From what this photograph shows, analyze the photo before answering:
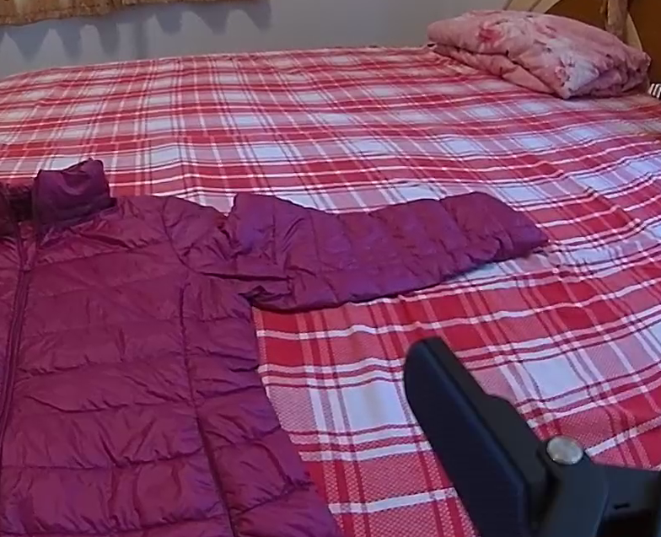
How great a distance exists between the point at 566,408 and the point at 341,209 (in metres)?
0.35

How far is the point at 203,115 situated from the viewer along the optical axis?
2.924 ft

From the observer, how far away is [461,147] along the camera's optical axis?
79.7 cm

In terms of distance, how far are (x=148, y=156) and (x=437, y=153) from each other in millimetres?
446

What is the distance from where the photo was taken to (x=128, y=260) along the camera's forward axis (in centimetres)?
45.3

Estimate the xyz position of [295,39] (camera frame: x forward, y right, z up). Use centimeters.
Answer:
(213.0, -12.1, 100.9)

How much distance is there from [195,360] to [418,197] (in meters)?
0.38

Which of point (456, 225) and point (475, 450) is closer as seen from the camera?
point (475, 450)

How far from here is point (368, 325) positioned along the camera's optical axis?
17.31 inches

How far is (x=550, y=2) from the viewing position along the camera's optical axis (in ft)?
4.77

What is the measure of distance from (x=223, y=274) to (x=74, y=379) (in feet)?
0.54

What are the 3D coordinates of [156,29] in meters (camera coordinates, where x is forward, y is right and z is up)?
(1.947, -0.716, 1.031)

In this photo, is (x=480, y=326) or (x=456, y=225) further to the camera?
(x=456, y=225)

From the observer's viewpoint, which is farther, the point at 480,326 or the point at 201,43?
the point at 201,43

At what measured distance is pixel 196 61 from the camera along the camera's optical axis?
1.28 metres

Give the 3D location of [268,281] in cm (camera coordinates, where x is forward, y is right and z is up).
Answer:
(45.3, -5.4, -1.1)

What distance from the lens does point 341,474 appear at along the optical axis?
31.8 centimetres

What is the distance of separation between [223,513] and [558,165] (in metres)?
0.71

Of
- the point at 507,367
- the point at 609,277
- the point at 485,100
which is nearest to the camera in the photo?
the point at 507,367

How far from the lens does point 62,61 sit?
1.90m

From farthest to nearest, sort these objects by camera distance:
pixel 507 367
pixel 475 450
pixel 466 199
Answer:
pixel 466 199 → pixel 507 367 → pixel 475 450

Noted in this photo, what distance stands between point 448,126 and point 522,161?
0.17 meters

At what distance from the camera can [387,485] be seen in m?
0.31
